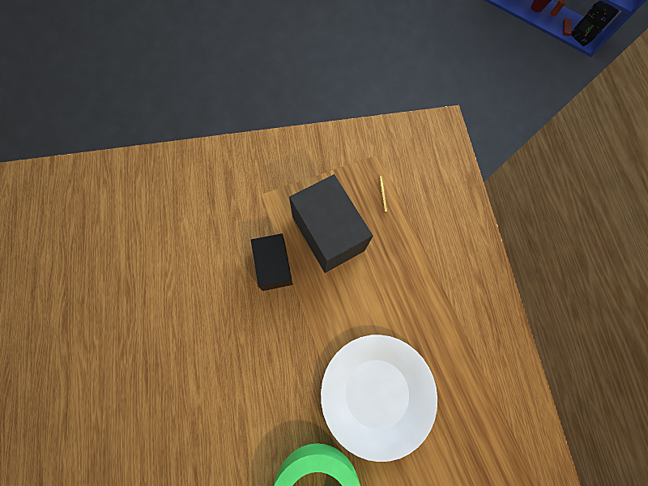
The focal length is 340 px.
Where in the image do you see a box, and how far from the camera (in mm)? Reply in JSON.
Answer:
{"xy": [330, 223], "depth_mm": 467}

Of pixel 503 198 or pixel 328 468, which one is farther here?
pixel 503 198

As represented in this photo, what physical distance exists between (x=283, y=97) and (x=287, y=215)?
116.5cm

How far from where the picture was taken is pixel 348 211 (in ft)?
1.551

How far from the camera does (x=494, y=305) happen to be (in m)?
0.527

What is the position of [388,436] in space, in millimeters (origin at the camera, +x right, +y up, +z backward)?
(86, -261, -463)

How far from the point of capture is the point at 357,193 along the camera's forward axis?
570 mm

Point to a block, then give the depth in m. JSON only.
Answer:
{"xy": [271, 262], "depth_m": 0.490}

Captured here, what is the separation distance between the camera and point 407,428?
0.465 m

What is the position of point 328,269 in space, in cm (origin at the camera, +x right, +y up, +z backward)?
(0.7, -3.9, -51.6)

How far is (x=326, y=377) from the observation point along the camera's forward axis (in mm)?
473

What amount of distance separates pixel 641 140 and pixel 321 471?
70.7 cm

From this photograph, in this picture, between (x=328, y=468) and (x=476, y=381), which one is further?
(x=476, y=381)

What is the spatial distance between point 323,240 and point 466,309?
25.0 centimetres

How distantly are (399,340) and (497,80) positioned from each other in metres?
1.592

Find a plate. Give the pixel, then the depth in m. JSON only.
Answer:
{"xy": [379, 398], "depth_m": 0.481}

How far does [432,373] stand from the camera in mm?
495

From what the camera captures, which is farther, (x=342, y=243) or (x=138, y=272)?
(x=138, y=272)

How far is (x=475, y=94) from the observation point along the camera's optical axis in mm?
1579

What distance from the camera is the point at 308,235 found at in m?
0.491
